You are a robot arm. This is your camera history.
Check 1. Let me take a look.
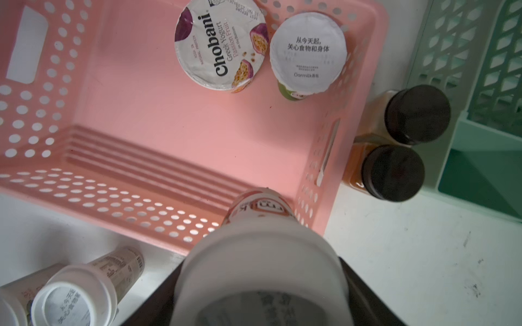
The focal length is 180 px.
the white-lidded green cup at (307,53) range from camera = 17.1 cm.
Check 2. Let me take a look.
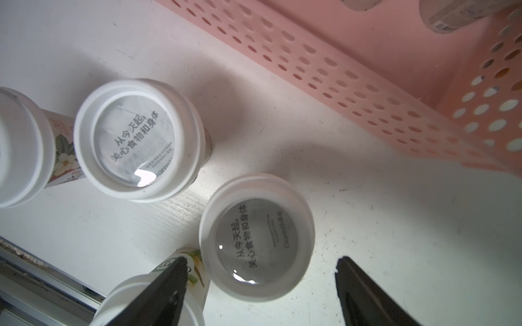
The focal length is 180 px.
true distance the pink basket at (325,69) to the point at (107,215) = 23.0 cm.
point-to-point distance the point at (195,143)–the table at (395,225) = 20.1 cm.
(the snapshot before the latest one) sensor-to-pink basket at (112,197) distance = 19.3 cm.
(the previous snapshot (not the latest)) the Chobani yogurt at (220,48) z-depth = 18.3 cm.
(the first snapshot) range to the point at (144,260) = 25.0 cm.
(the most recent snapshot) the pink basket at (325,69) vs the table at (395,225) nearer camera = The pink basket.
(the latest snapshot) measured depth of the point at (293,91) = 17.7 cm.
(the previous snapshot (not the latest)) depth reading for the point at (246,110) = 24.0 cm.
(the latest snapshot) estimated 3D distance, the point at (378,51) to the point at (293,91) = 8.8 cm.
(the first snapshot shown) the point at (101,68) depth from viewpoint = 23.7 cm.
